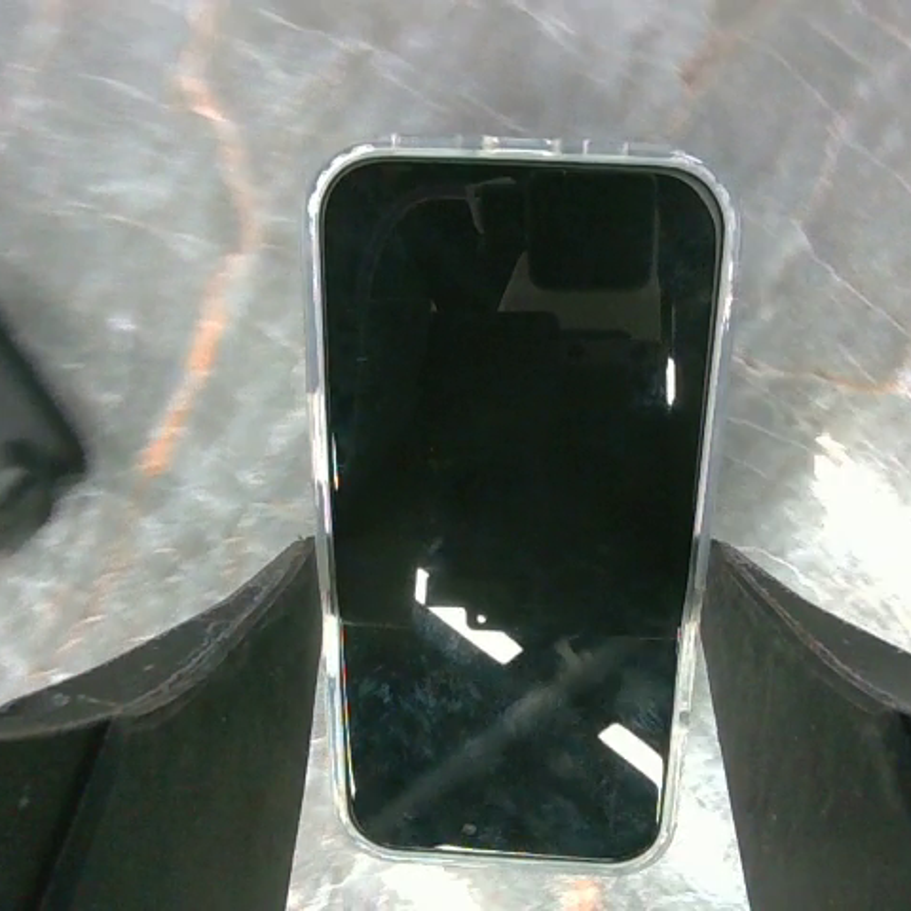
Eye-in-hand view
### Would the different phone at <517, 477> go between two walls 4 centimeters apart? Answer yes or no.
No.

